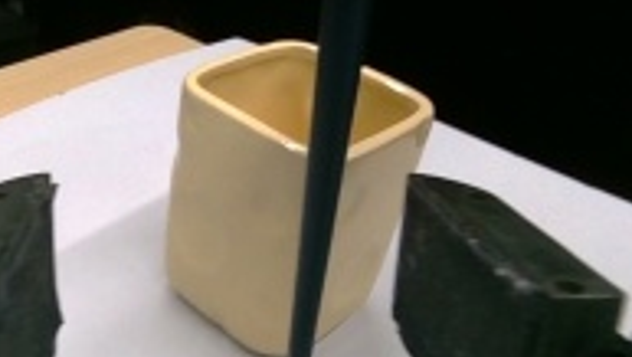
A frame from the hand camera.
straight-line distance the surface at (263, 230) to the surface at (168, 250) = 67 millimeters
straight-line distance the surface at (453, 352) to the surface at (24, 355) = 56 millimeters
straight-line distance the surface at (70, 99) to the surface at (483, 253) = 434 millimeters
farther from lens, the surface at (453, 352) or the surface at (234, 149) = the surface at (234, 149)
